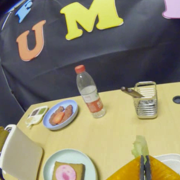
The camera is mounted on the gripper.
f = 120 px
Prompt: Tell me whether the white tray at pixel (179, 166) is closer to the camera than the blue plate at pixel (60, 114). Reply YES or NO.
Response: YES

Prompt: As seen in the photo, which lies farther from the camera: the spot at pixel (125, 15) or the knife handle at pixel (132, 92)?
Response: The spot at pixel (125, 15) is the farther one.

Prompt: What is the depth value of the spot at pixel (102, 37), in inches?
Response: That's 25.2 in.

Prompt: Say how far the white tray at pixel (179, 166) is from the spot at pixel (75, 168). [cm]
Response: 27.9 cm or so.

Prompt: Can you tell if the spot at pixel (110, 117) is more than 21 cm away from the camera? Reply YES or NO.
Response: YES

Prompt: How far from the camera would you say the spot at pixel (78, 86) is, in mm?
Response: Around 434 mm.

